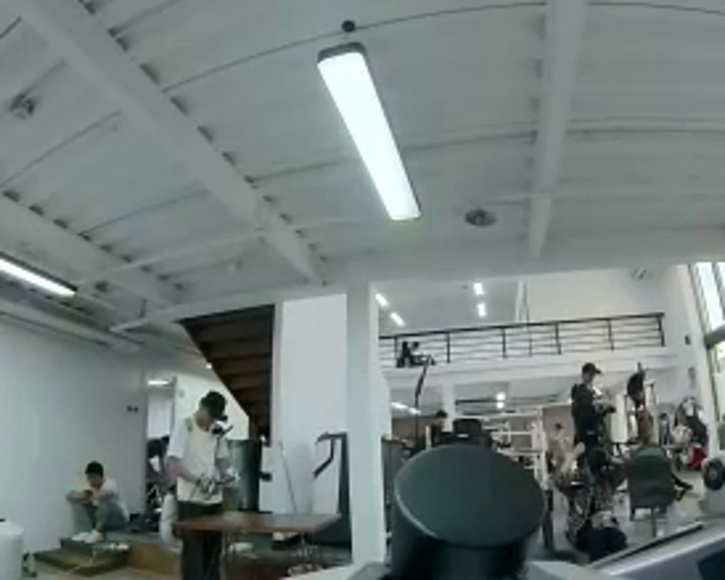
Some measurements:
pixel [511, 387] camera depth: 177.9 in
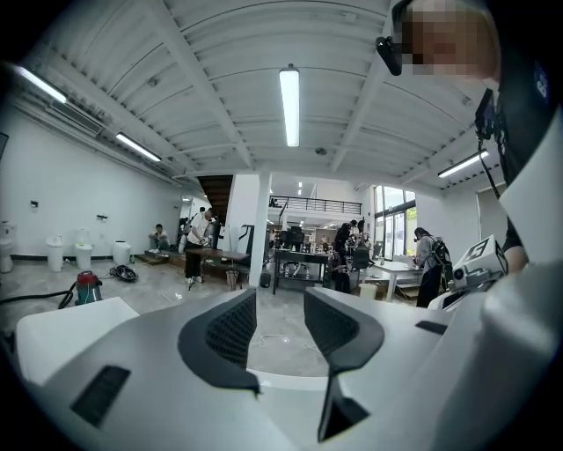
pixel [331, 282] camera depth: 106.9 in
